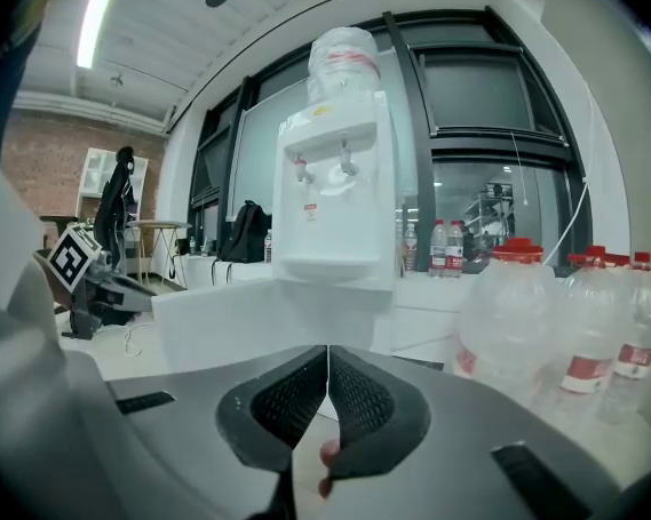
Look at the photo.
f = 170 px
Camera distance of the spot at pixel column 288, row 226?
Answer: 42.6 centimetres.
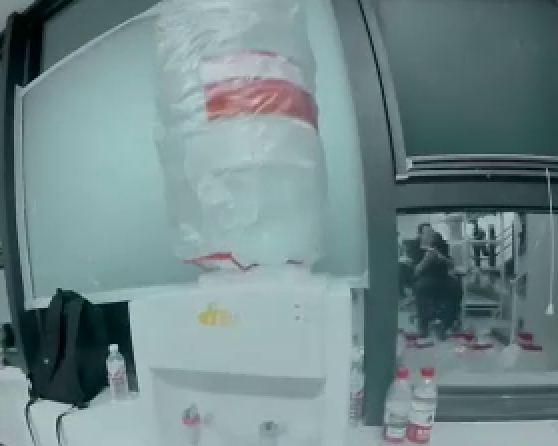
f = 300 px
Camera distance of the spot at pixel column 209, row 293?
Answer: 35.1 centimetres.
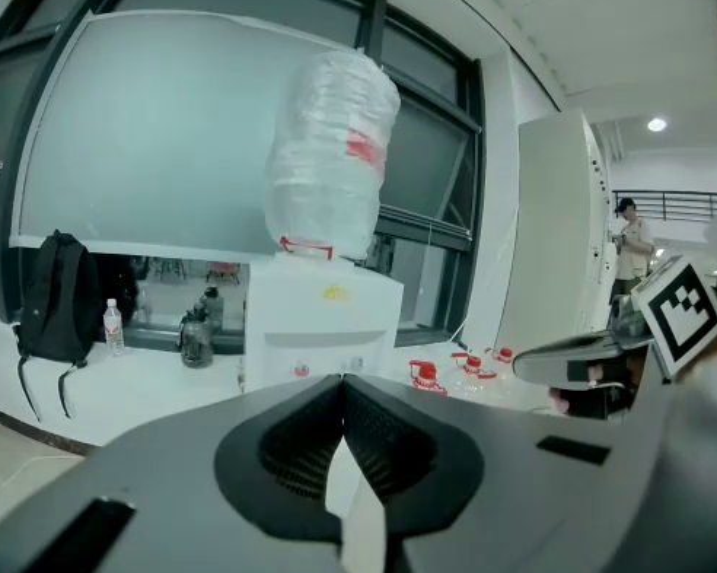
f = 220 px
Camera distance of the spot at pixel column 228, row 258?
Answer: 82.4 centimetres.
